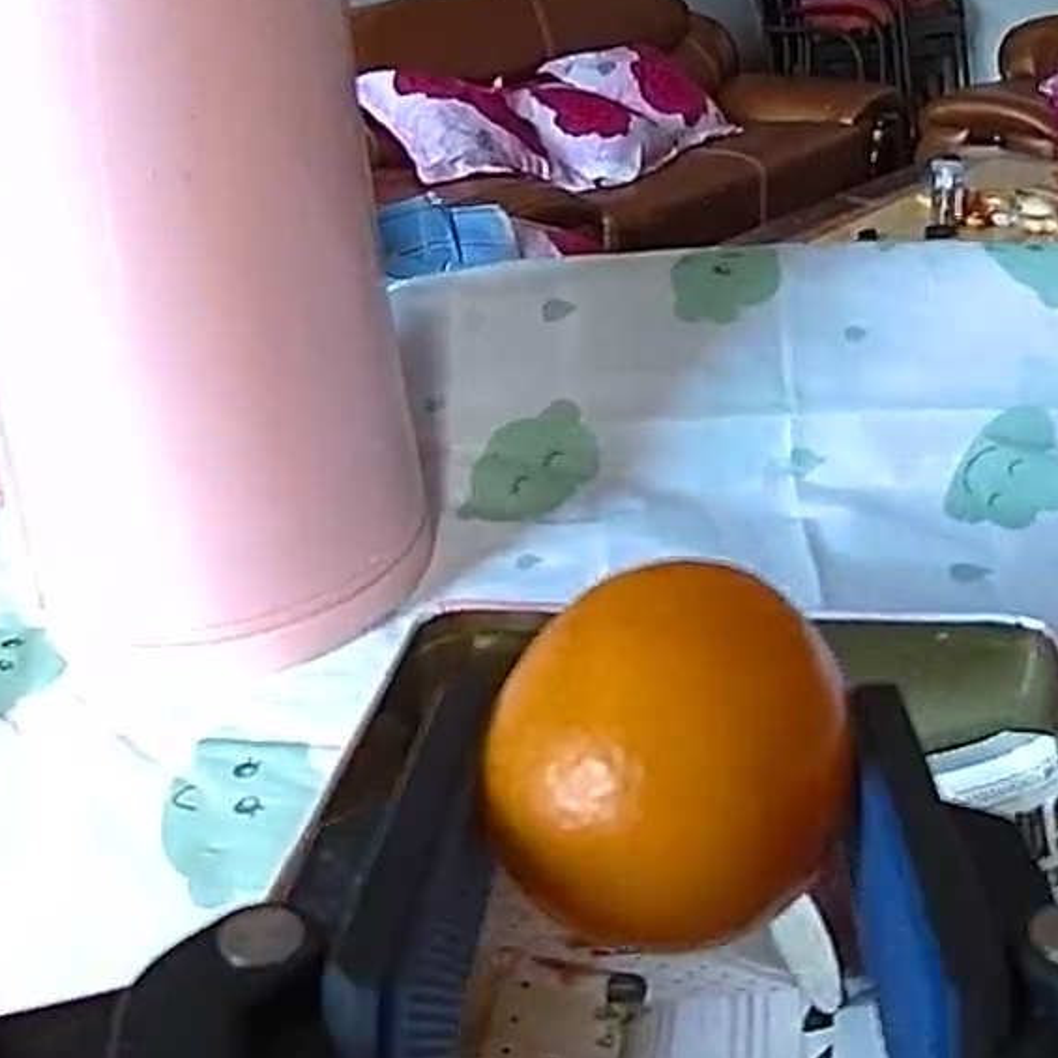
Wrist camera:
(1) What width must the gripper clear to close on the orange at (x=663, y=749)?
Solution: 3.4cm
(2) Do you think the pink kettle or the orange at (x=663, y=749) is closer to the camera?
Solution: The orange
